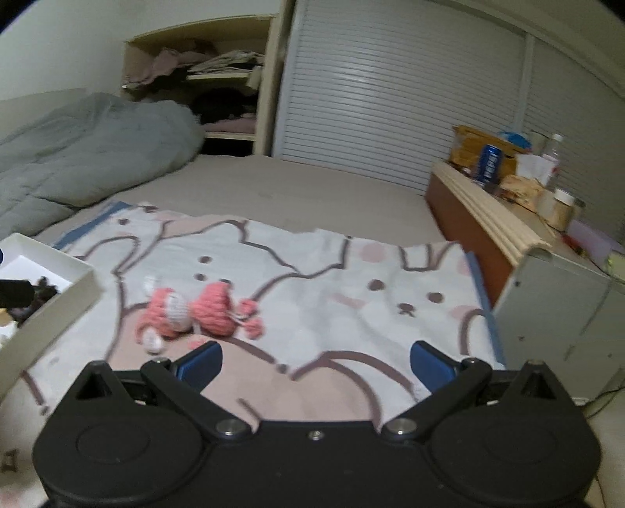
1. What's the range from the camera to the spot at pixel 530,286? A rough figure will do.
The distance between the lens and the spot at pixel 530,286 is 30 centimetres.
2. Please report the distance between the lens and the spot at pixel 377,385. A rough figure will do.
The camera sees the spot at pixel 377,385 at a depth of 27 centimetres.
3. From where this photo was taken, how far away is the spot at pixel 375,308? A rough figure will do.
The z-distance from the camera to the spot at pixel 375,308 is 37 centimetres.
